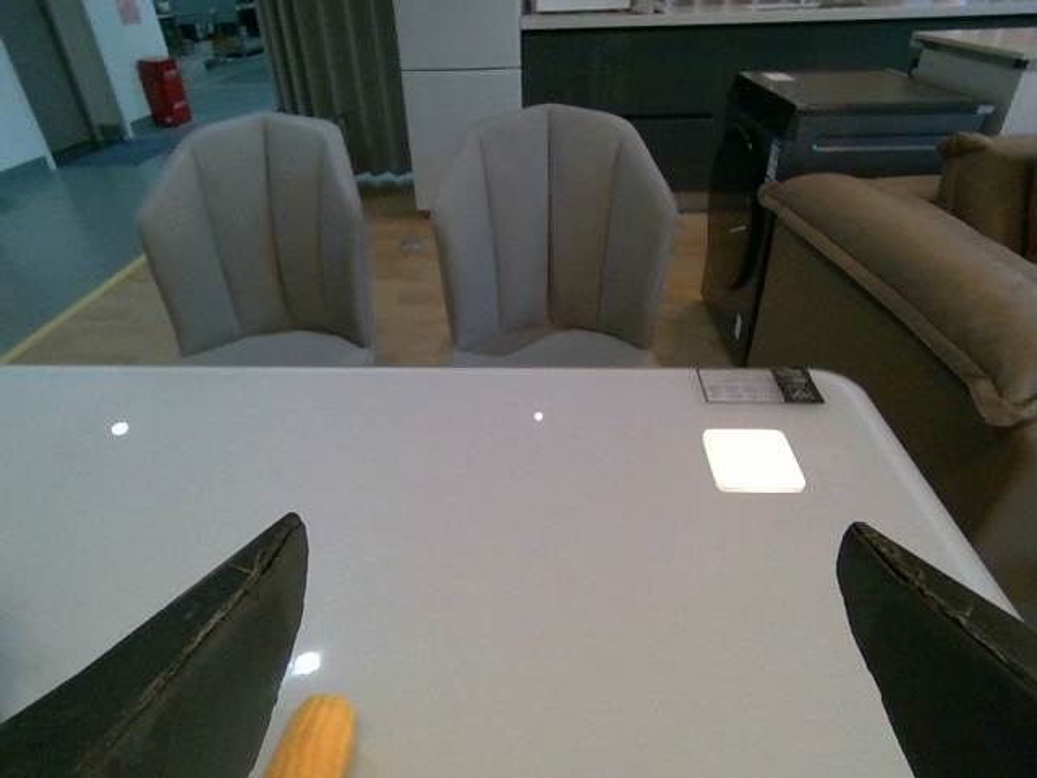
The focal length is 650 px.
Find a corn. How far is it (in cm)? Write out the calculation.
Location: (311, 738)
Endpoints: (281, 735), (354, 735)
Size in pixels = 354 - 281 = 73 px
True size ≈ 4.4 cm
Distance from the camera = focal length × true size / size in pixels = 650 × 4.4 / 73 = 39.2 cm
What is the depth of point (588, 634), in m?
0.50
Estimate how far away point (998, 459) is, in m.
0.94
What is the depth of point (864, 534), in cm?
9.5
